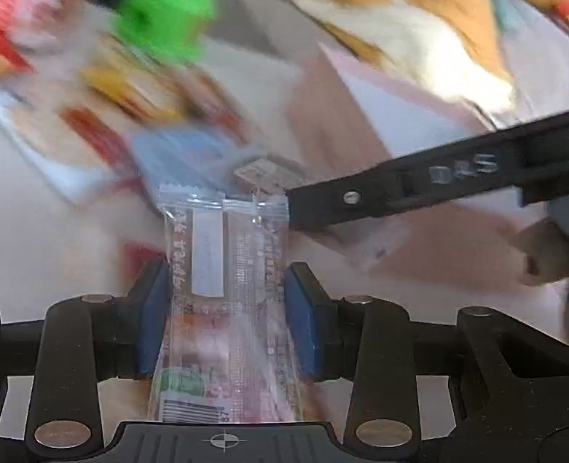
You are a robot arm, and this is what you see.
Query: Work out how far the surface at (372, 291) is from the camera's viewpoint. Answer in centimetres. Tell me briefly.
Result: Around 34 centimeters.
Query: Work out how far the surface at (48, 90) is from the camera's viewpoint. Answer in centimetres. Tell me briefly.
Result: Around 30 centimeters.
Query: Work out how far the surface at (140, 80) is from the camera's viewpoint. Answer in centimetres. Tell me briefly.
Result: Around 33 centimeters.
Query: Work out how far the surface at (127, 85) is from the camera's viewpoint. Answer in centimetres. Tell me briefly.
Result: Around 32 centimeters.
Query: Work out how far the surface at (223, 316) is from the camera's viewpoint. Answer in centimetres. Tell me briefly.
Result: Around 14 centimeters.
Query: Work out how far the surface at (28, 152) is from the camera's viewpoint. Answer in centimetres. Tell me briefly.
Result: Around 27 centimeters.
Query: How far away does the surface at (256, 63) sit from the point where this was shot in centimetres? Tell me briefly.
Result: Depth: 54 centimeters.
